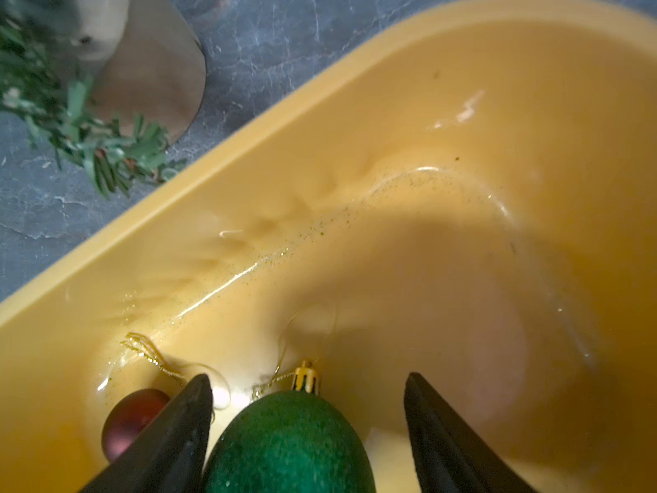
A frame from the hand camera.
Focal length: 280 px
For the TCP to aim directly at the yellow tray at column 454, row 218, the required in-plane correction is 5.9 centimetres to the right and 4.4 centimetres up.
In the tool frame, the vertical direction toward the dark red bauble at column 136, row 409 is down.
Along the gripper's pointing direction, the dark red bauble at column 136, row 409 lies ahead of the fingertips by 1.2 centimetres.
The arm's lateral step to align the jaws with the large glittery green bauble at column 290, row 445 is 0.6 centimetres to the left.
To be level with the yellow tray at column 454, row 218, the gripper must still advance 4.5 centimetres.
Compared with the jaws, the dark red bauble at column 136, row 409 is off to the left.
